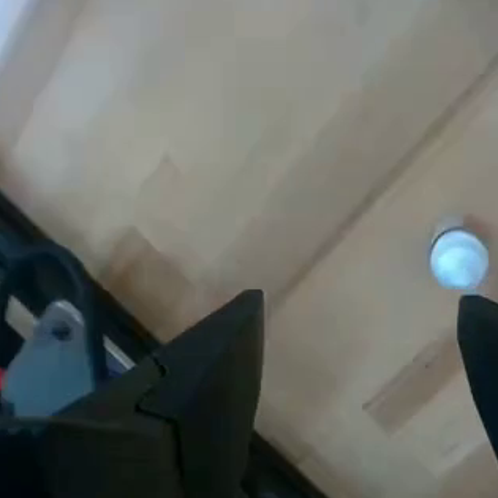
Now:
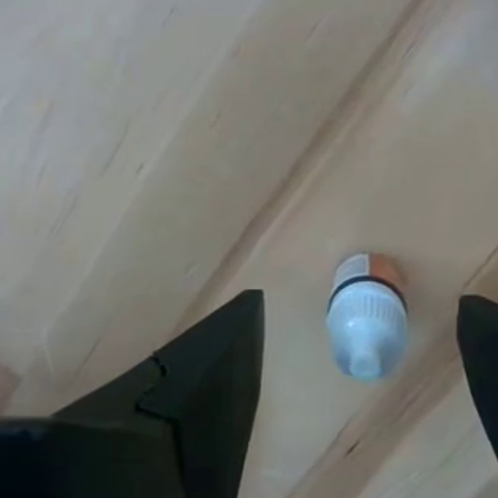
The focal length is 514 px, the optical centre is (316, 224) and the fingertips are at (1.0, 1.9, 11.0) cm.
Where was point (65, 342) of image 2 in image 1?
[229, 264]
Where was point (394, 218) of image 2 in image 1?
[482, 192]
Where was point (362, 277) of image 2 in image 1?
[456, 230]
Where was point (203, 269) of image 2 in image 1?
[333, 220]
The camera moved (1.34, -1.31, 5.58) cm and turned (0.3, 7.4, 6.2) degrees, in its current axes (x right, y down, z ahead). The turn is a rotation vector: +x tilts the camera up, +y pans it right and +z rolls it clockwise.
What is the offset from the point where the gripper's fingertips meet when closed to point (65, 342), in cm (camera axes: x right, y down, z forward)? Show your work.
Same point in image 1: (229, 264)
Lens distortion: small
With the camera's turn undone = (229, 264) rotated by (-0.3, -7.4, -6.2) degrees = (164, 281)
Parallax in x = 164 - 65 = 99 px
Pixels from centre = 164 - 316 = -152 px
Depth = (focal length * move right - pixels from centre * move ahead) / parallax = (514 * 1.34 - (-152) * 5.58) / 99 = (688.76 - (-848.16)) / 99 = 1536.92 / 99 = 15.5 cm
Right of the camera = (x - centre x) * depth / focal length = (65 - 316) * 15.5 / 514 = -7.6 cm
Down from the camera = (y - centre y) * depth / focal length = (342 - 224) * 15.5 / 514 = 3.6 cm
Offset = (right, down, depth) - fingertips = (-7.6, 3.6, 15.5) - (1.0, 1.9, 11.0) = (-8.6, 1.7, 4.5) cm
Between the fingers? no
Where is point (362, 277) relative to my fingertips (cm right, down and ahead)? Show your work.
Same point in image 1: (456, 230)
Lens distortion: small
With the camera's turn undone = (456, 230) rotated by (-0.3, -7.4, -6.2) degrees = (387, 221)
Parallax in y = 221 - 277 = -56 px
Pixels from centre = 221 - 224 = -3 px
Depth = (focal length * move down - pixels from centre * move ahead) / parallax = (514 * (-1.31) - (-3) * 5.58) / (-56) = (-673.34 - (-16.74)) / (-56) = -656.6 / (-56) = 11.7 cm
Right of the camera = (x - centre x) * depth / focal length = (362 - 316) * 11.7 / 514 = 1.0 cm
Down from the camera = (y - centre y) * depth / focal length = (277 - 224) * 11.7 / 514 = 1.2 cm
Offset = (right, down, depth) - fingertips = (1.0, 1.2, 11.7) - (1.0, 1.9, 11.0) = (0.0, -0.7, 0.7) cm
Between the fingers? maybe
